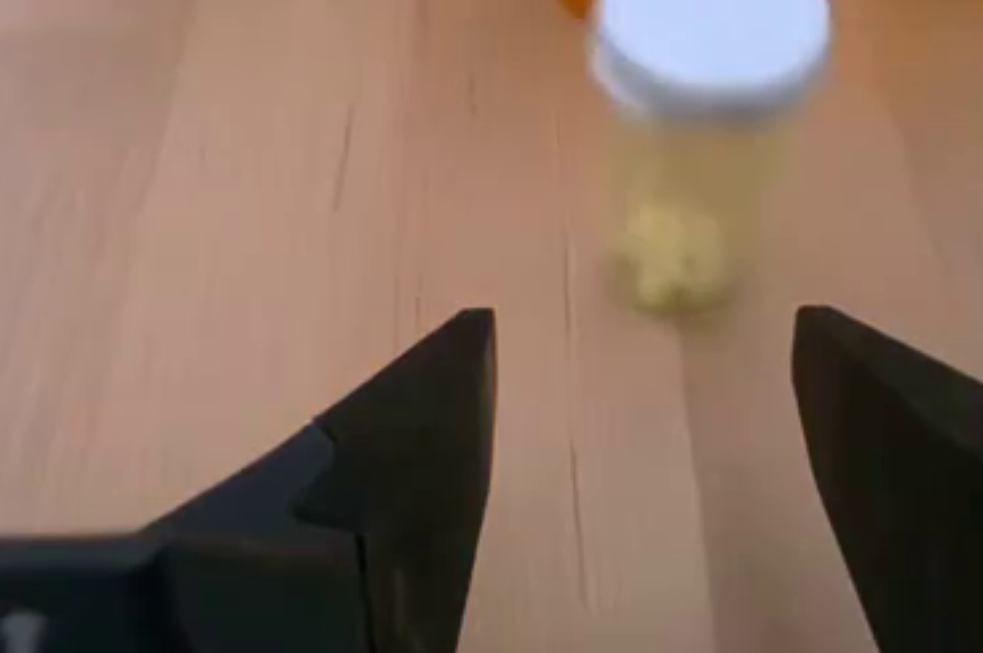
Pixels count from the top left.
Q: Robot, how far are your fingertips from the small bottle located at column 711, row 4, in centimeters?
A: About 4.2 cm
